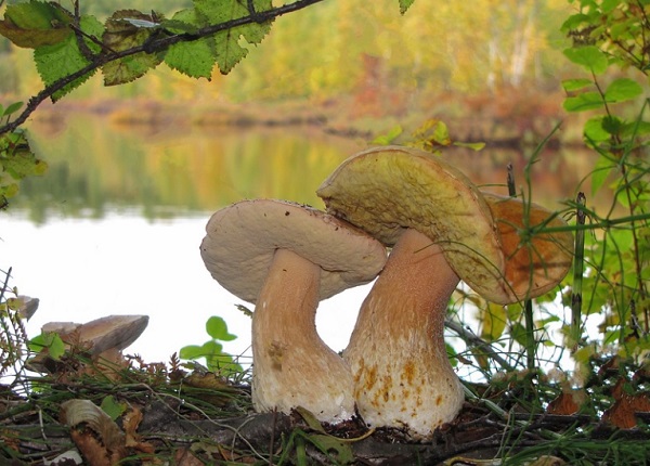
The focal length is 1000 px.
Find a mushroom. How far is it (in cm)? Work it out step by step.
Location: (428, 276)
Opposite edges: (406, 428), (445, 164)
Span in pixels = sqrt((445 - 406)**2 + (428 - 164)**2) = 267 px
True span ~ 15.8 cm
Depth = focal length * true span / span in pixels = 1000 * 15.8 / 267 = 59.2 cm
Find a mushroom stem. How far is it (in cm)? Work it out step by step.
Location: (406, 341)
Opposite edges: (402, 424), (413, 229)
Span in pixels = sqrt((413 - 402)**2 + (424 - 229)**2) = 195 px
True span ~ 11.7 cm
Depth = focal length * true span / span in pixels = 1000 * 11.7 / 195 = 60.0 cm
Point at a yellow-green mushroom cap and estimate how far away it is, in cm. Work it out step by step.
Location: (423, 209)
Opposite edges: (342, 164), (514, 300)
Span in pixels = sqrt((514 - 342)**2 + (300 - 164)**2) = 219 px
True span ~ 12.3 cm
Depth = focal length * true span / span in pixels = 1000 * 12.3 / 219 = 56.2 cm
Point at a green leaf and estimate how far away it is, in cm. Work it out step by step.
Location: (66, 57)
Opposite edges: (46, 85), (98, 21)
Span in pixels = sqrt((98 - 46)**2 + (85 - 21)**2) = 82 px
True span ~ 4.4 cm
Depth = focal length * true span / span in pixels = 1000 * 4.4 / 82 = 53.7 cm
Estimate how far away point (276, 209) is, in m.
0.56
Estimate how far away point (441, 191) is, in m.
0.54
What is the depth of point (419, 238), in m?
0.61
